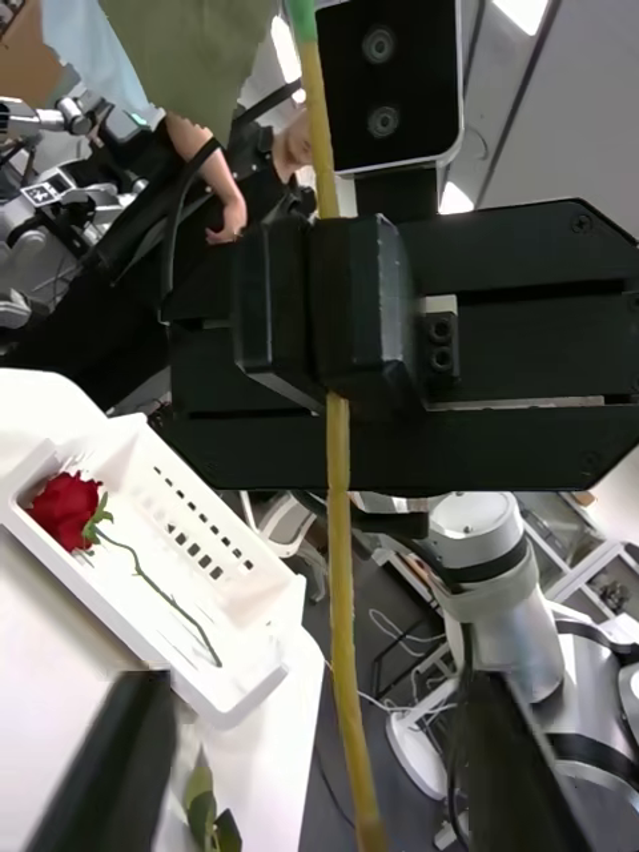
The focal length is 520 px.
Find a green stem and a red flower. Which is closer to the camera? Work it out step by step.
Green stem: pixel (139, 569), depth ≈ 70.3 cm
Red flower: pixel (65, 507), depth ≈ 58.1 cm
Comparison: 58.1 < 70.3
Answer: red flower
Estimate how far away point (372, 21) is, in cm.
13.7
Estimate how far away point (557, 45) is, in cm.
237.8
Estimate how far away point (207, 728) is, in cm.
57.8
